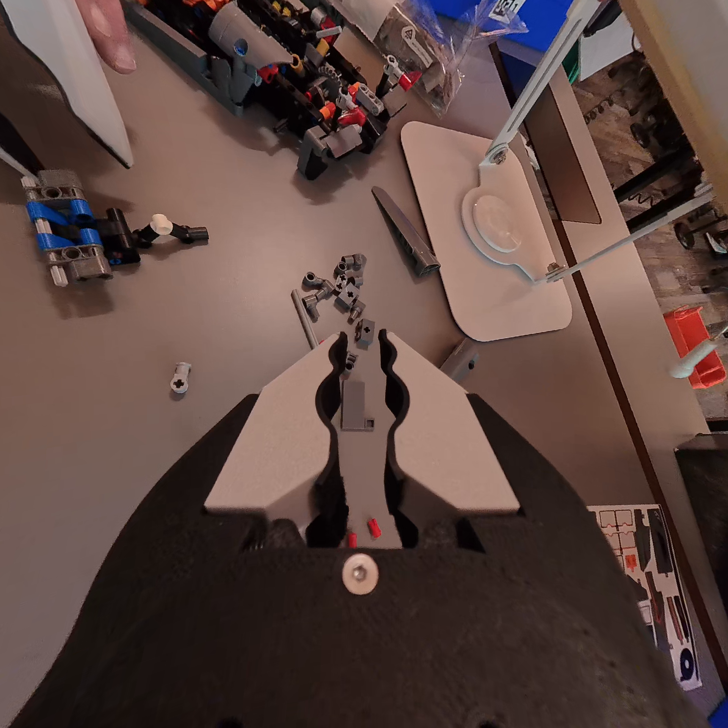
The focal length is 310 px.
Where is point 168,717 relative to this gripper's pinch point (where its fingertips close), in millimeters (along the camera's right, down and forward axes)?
(-24, 57, -116)

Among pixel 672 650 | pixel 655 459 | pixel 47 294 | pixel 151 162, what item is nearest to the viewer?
pixel 47 294

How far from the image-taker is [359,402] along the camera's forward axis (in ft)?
0.68

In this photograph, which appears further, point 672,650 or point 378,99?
point 672,650

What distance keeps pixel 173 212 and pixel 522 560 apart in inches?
9.34

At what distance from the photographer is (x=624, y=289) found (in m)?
0.40

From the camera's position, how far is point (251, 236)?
8.12 inches

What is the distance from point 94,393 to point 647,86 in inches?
188.39

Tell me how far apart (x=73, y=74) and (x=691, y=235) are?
389.2 cm

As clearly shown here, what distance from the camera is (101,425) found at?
151 mm

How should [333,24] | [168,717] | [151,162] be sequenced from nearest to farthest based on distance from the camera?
[168,717]
[151,162]
[333,24]

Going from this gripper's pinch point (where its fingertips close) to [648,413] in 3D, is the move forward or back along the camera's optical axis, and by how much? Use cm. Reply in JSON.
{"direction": "forward", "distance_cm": 19.7}

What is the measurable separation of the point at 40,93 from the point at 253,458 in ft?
0.85

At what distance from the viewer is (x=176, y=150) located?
0.20m

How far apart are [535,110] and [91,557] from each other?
62.0cm

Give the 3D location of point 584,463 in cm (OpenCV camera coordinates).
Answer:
(20.7, 9.4, 28.6)

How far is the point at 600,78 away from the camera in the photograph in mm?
2645

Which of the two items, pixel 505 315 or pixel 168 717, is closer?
pixel 168 717

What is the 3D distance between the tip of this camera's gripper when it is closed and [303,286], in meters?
0.08

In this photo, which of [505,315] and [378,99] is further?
[505,315]

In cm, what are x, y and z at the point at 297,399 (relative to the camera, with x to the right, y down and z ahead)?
(-2.0, 1.1, 9.2)

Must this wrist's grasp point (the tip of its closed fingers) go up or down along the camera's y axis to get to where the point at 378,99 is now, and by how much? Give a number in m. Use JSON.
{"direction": "up", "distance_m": 0.193}

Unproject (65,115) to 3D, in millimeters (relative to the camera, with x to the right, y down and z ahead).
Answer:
(-173, -144, 177)

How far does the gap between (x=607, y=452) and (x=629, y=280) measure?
0.25 meters

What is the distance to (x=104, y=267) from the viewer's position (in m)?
0.15

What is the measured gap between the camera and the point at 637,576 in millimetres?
278

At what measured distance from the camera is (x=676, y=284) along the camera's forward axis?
230.5cm
